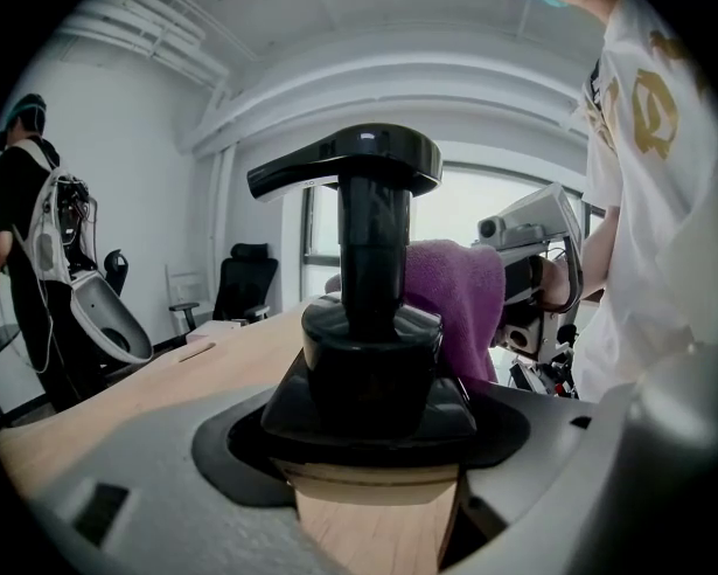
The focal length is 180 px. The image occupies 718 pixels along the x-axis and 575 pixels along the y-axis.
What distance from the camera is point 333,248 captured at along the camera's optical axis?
1.61 m

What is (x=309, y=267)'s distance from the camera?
1.66m

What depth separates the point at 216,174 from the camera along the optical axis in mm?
1243

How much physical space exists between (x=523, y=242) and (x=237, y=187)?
6.842ft

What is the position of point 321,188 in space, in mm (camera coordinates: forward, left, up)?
(1524, 352, 928)

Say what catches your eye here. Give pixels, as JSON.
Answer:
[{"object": "purple cloth", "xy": [457, 300]}]

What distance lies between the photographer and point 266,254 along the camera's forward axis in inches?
54.68

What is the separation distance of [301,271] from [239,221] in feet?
2.59

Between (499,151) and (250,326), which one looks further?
(499,151)

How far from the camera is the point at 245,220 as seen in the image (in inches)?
56.86

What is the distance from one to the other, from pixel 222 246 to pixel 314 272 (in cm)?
92.0

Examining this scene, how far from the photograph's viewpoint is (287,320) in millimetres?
601

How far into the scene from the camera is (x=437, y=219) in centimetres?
129.8

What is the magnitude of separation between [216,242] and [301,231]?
0.82 m

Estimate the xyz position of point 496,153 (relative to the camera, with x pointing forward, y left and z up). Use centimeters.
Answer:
(84.8, -93.5, 92.2)

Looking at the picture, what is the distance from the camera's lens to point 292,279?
1.54 m

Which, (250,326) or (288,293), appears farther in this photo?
(288,293)

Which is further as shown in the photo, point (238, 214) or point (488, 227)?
point (238, 214)
